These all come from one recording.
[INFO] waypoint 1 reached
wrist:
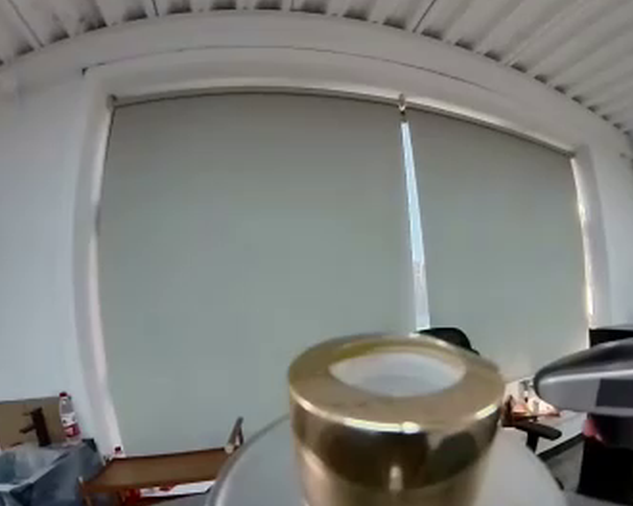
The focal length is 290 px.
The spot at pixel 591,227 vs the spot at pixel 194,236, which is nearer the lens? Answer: the spot at pixel 194,236
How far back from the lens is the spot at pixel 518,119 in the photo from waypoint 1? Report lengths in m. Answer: 2.10 metres
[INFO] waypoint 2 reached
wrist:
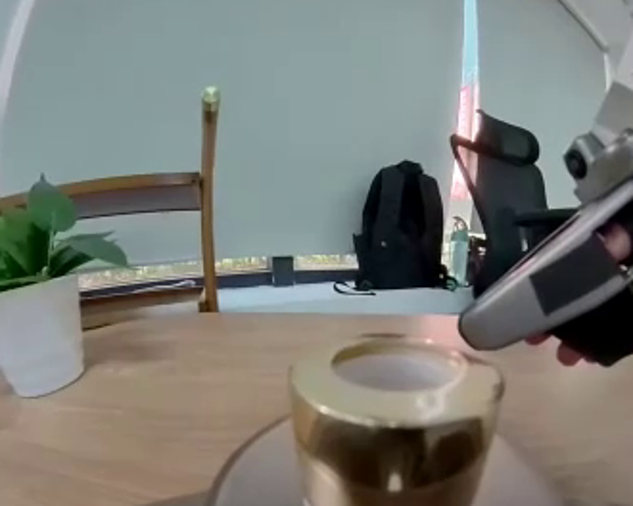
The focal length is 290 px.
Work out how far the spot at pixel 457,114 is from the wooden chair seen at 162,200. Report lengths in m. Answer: 1.31 metres
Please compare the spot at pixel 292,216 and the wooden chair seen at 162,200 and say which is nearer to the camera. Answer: the wooden chair seen at 162,200
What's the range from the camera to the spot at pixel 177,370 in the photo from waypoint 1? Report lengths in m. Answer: 1.45 metres
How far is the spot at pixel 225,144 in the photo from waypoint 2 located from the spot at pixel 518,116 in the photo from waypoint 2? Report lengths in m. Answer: 1.56 metres
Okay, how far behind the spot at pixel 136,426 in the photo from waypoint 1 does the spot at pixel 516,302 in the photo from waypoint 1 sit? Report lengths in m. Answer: 0.48 metres
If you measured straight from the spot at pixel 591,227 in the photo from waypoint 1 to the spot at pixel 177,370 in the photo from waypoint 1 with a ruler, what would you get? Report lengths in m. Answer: 3.49 metres
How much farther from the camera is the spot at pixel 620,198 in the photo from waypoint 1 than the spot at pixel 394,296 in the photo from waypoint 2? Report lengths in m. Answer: 1.06 metres
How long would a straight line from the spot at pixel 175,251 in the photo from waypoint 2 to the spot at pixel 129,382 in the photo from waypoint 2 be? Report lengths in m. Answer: 0.82 metres
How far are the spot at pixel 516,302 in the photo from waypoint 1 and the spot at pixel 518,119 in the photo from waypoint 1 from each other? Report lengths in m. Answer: 1.55 metres
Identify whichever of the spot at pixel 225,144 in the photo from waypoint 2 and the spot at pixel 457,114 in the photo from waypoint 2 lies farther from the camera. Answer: the spot at pixel 457,114 in the photo from waypoint 2
